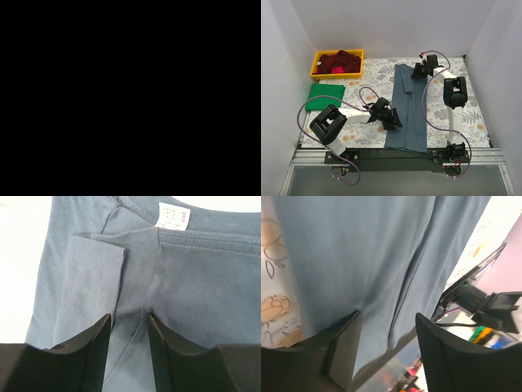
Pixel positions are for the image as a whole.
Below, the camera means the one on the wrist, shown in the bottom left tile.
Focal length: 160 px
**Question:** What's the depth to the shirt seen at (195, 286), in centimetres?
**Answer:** About 13.2 cm

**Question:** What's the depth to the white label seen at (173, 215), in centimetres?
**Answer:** About 12.8 cm

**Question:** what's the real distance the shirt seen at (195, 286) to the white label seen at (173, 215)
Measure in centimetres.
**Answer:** About 6.0 cm

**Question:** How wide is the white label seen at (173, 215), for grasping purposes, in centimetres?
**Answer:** About 2.5 cm

